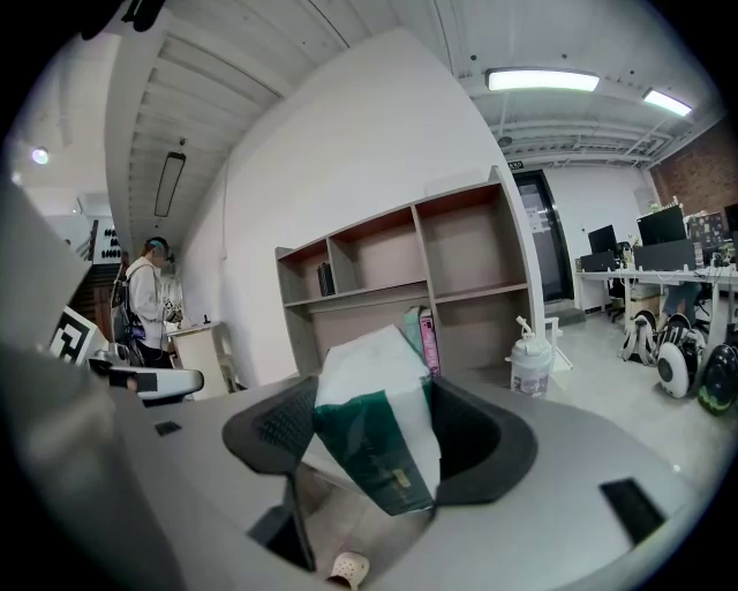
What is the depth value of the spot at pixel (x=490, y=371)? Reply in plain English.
The spot at pixel (x=490, y=371) appears at a camera distance of 49.4 centimetres.
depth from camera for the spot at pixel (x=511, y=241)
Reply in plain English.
The spot at pixel (x=511, y=241) has a depth from the camera of 39.3 centimetres.
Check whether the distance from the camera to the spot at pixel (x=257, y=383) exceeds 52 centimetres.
yes
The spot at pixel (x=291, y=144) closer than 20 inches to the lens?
no
